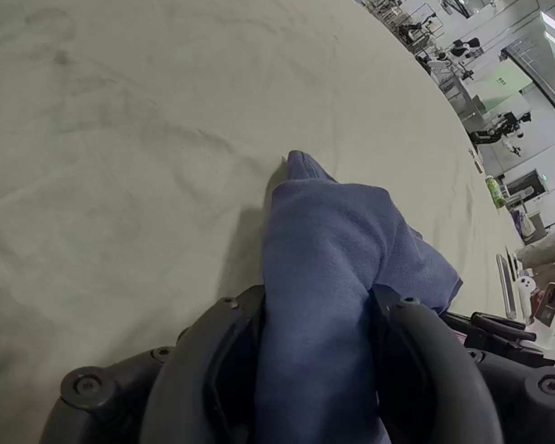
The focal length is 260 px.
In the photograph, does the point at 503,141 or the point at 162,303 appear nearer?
the point at 162,303

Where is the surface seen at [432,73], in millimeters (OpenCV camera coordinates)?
(2938, -2817, 3708)

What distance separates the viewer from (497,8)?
3.165m

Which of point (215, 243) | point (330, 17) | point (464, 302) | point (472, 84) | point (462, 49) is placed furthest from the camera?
point (472, 84)

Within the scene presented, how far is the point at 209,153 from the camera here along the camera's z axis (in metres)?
0.131

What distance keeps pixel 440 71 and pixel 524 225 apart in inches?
143.09

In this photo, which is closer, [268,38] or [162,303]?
[162,303]

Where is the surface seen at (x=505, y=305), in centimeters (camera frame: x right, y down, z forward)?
(46.1, 20.5, 37.8)

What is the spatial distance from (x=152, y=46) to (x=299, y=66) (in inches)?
5.68

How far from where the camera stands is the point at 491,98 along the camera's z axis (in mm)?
3501

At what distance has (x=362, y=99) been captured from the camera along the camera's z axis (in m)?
0.275

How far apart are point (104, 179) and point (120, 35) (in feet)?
0.319

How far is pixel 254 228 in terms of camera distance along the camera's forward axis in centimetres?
13.3

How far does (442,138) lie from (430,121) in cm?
5.0

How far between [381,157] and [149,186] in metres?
0.223

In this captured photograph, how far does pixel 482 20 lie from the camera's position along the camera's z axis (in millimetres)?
3636

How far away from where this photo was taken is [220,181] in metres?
0.130

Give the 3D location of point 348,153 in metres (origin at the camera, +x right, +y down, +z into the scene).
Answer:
(0.062, -0.059, 0.212)

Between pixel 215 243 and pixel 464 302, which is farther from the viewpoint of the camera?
pixel 464 302

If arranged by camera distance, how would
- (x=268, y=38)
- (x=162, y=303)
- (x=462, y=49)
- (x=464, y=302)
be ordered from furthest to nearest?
(x=462, y=49)
(x=464, y=302)
(x=268, y=38)
(x=162, y=303)

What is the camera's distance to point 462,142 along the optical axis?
2.317 feet

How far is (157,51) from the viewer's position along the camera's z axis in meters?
0.126

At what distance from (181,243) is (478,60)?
27.229ft
